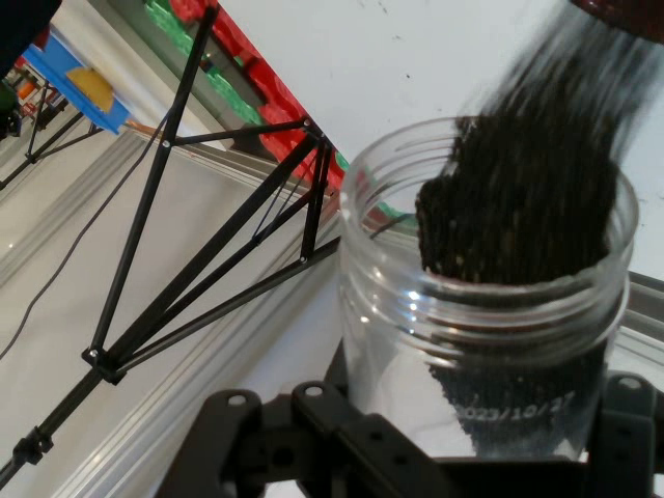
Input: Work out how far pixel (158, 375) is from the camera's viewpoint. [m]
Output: 1.120 m, roughly.
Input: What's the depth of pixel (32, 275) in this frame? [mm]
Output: Roughly 2191 mm.
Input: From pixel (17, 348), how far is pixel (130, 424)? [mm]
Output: Best guess: 1028 mm.
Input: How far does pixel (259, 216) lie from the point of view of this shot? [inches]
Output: The depth is 51.7 in.
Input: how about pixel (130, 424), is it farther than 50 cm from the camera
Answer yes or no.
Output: Yes.
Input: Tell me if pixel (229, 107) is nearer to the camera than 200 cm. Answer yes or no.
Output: Yes.
